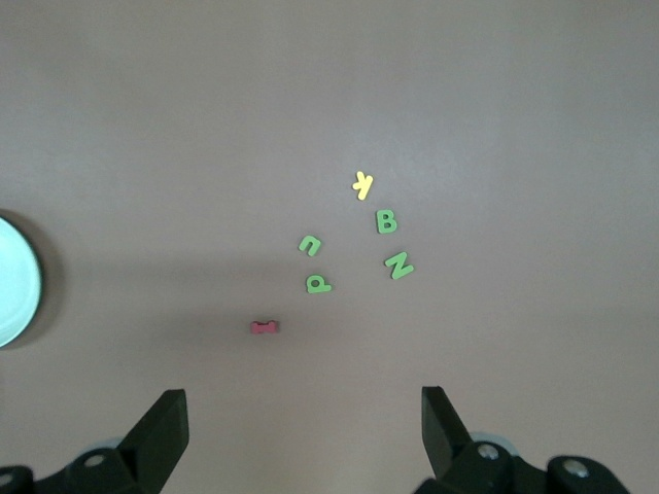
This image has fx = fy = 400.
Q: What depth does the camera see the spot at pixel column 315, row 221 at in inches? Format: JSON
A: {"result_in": 21.3}
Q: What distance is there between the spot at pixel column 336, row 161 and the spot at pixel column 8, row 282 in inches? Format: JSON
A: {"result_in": 18.7}
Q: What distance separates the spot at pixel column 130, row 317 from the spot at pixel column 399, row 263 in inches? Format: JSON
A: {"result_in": 14.9}
